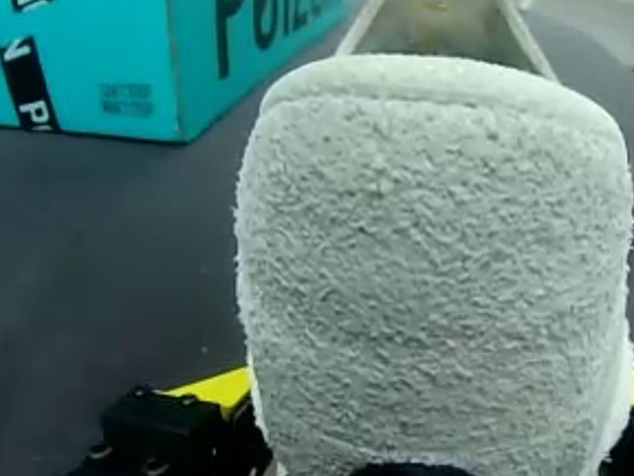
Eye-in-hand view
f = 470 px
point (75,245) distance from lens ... 22 cm
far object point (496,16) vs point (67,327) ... Point (67,327)
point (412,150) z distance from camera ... 5 cm
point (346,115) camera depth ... 6 cm
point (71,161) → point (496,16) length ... 28 cm
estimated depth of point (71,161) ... 29 cm
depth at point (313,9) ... 46 cm
